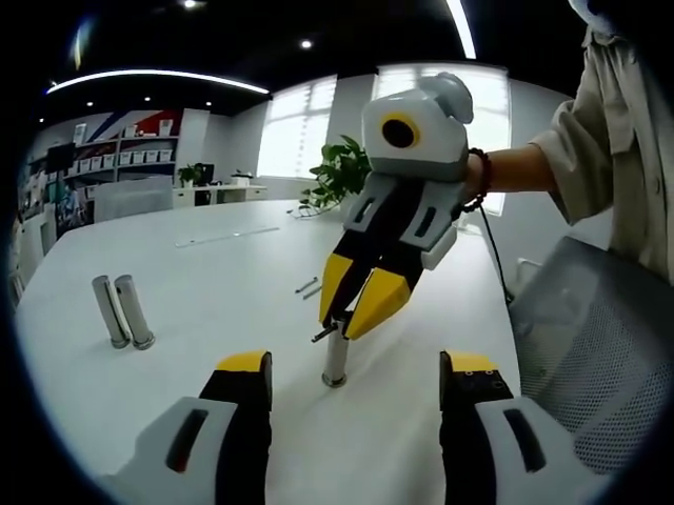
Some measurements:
Ranking the point at (459, 318) and the point at (245, 329) by depth, the farther comes out as the point at (459, 318).
The camera sees the point at (192, 194) at a depth of 215.0 cm.
The 3D distance between the point at (192, 194) and the point at (459, 318) comes to 295.9 cm.
Of the point at (361, 228) and the point at (233, 115), the one with the larger depth is the point at (233, 115).
Along the camera's viewing axis, the point at (480, 129) is 184.9 cm out.
From the viewpoint of this photo, the point at (449, 264) is 49.1 cm away.
